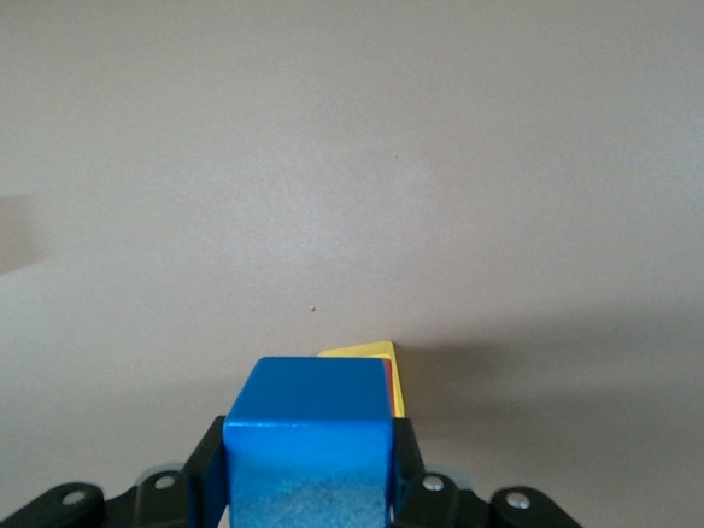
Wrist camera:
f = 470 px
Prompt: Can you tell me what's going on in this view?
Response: A blue block sits between black gripper parts at the bottom of the view, with something yellow and a sliver of red showing just behind it. The rest is a plain, pale grey surface with a few soft shadows and a couple of tiny specks.

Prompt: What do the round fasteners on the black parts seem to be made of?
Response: Shiny metal

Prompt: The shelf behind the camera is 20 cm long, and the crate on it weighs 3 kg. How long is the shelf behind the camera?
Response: 20 cm

Prompt: Less than 6 cm from the camera: is that where the small matte royal-blue cube @ (309, 446) is?
Response: nope

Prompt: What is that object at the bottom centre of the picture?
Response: A blue block

Prompt: Please report the distance between the lens and the point @ (391, 387). Answer in centimetres. Round it. Leave out the unit.
Response: 16

